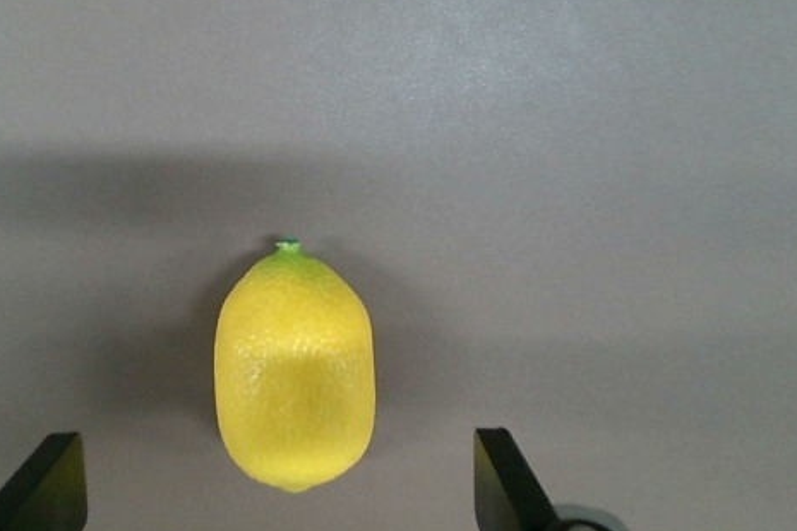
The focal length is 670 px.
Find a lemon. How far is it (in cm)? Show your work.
Location: (295, 340)
Opposite edges: (215, 365), (372, 365)
Span in pixels = 372 − 215 = 157 px
Actual span ≈ 5.5 cm
Depth = focal length × actual span ÷ span in pixels = 670 × 5.5 ÷ 157 = 23.5 cm
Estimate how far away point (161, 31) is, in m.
0.259
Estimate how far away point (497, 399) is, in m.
0.278
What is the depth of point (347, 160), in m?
0.266
